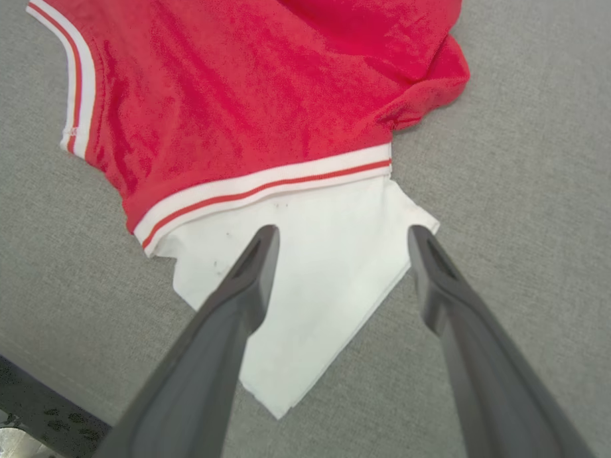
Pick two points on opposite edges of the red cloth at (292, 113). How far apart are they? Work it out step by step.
Actual span ~ 23.3 cm
Endpoints: (67, 113), (425, 113)
Span in pixels = 425 - 67 = 358 px
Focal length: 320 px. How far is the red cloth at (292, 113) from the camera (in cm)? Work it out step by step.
Distance = focal length * actual span / span in pixels = 320 * 23.3 / 358 = 20.8 cm
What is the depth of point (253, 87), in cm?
20.9
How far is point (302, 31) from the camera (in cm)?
21.6
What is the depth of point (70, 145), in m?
0.201
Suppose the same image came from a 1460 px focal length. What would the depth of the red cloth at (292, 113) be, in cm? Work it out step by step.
Distance = focal length * actual span / span in pixels = 1460 * 23.3 / 358 = 95.0 cm
